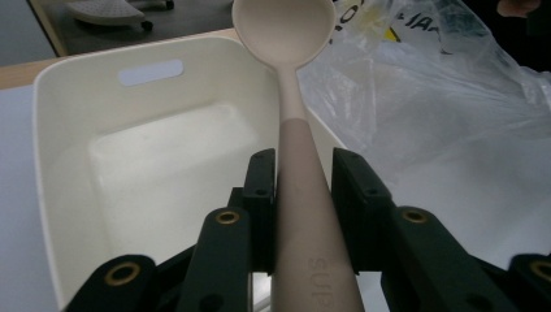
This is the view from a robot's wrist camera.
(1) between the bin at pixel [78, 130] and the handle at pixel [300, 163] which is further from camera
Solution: The bin is farther.
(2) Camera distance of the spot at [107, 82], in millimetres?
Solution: 294 millimetres from the camera.
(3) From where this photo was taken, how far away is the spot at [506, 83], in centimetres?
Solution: Depth: 49.6 centimetres.
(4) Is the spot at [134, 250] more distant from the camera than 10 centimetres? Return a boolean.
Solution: True
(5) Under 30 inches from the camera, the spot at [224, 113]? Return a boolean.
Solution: True
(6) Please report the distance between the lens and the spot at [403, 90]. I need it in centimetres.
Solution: About 46.3 centimetres from the camera.
